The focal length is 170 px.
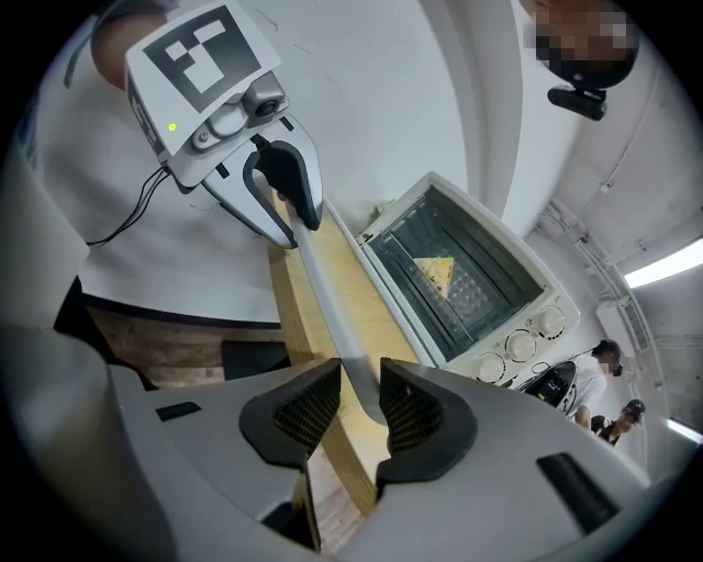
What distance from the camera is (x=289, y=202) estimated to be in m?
0.174

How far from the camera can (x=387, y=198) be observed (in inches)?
22.83

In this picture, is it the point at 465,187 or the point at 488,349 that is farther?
the point at 465,187

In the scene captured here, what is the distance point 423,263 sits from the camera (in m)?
0.347

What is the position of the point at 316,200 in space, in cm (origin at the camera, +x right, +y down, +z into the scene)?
(-4.0, -8.0, 15.6)

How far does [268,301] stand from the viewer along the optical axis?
0.713 meters

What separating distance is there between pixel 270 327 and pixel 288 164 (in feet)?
2.994

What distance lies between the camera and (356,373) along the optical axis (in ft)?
0.349

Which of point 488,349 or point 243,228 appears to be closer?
point 488,349

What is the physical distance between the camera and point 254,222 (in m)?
0.122

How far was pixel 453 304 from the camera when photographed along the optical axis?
312 mm

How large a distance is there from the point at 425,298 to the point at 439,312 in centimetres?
4.1

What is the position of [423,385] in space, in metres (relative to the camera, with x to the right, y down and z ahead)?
(0.030, 0.047, 0.064)

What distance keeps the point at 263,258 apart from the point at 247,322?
1.245 feet

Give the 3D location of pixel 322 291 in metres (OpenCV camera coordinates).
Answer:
(-0.027, 0.010, 0.132)

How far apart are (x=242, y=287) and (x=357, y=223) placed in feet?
1.686

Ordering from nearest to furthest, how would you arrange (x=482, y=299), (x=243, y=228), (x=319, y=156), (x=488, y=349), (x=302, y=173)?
(x=302, y=173)
(x=488, y=349)
(x=482, y=299)
(x=319, y=156)
(x=243, y=228)

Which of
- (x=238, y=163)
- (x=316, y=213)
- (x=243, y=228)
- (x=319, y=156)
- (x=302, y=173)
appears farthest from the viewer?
(x=243, y=228)

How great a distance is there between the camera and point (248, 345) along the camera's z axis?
682mm

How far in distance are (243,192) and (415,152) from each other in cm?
58.5

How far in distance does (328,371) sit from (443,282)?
300 millimetres

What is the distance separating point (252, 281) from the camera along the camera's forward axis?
0.581 m
